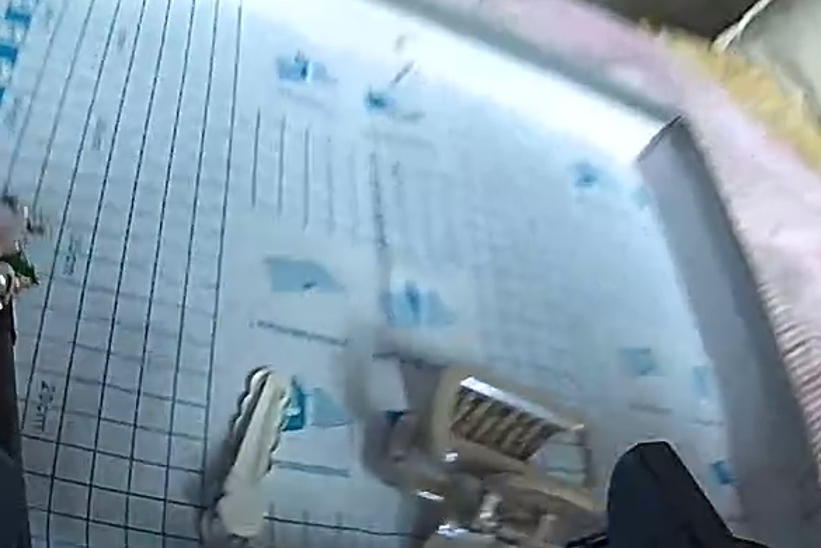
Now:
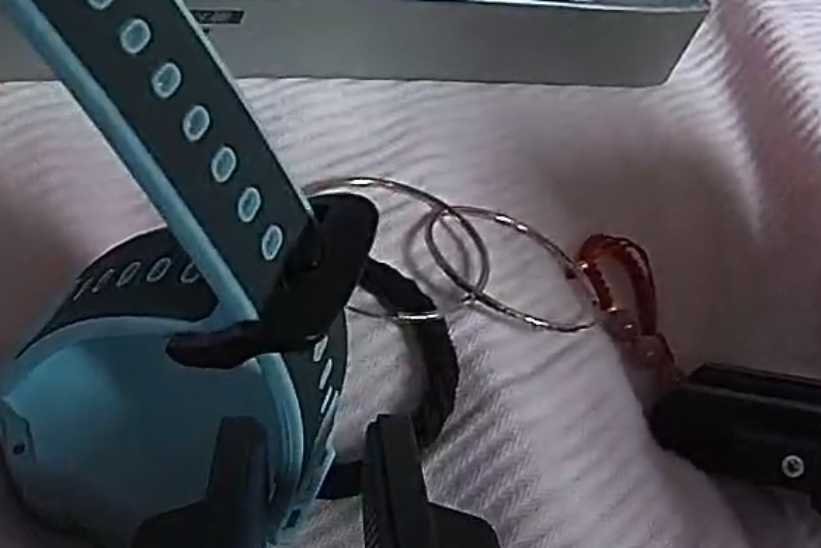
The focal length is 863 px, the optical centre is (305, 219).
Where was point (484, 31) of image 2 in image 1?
out of view
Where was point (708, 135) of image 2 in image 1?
out of view
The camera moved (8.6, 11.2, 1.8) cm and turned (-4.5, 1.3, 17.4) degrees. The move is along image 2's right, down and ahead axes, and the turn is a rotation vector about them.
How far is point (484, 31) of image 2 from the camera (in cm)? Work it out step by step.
In image 1: out of view, so can't triangulate
Estimated depth ≈ 21.8 cm
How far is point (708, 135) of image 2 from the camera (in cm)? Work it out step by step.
In image 1: out of view, so can't triangulate
Estimated depth ≈ 24.9 cm
